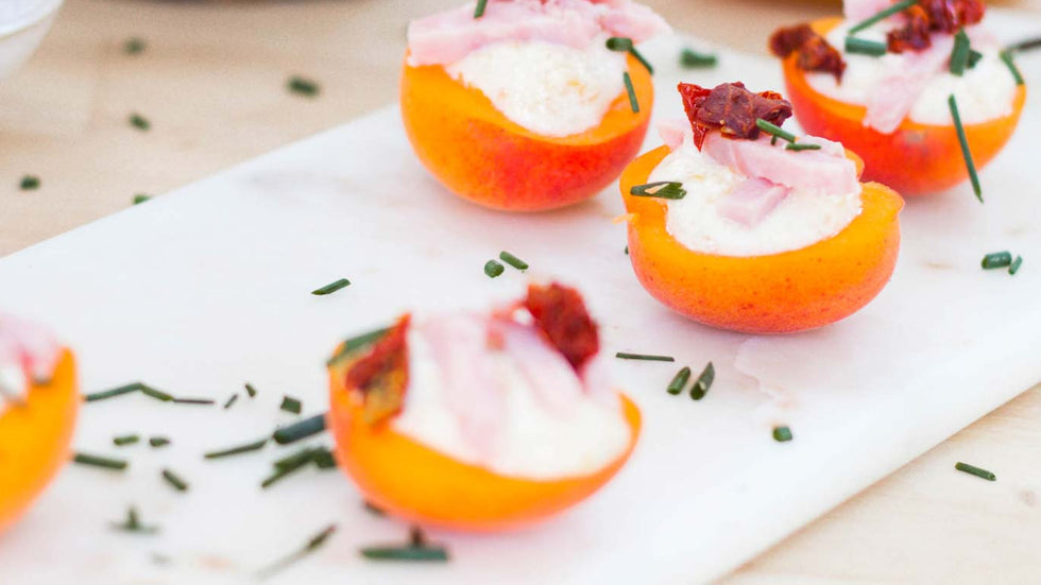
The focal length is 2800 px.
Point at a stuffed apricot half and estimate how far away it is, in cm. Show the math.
Position in the image: (481, 413)
Edges: (333, 425), (631, 402)
Size in the image = √((631 - 333)² + (425 - 402)²) = 299 px
Physical size ≈ 4.4 cm
Depth = focal length · physical size / size in the image = 2800 · 4.4 / 299 = 41.2 cm
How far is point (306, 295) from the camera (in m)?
0.49
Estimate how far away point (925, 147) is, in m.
0.53
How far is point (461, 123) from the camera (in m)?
0.52
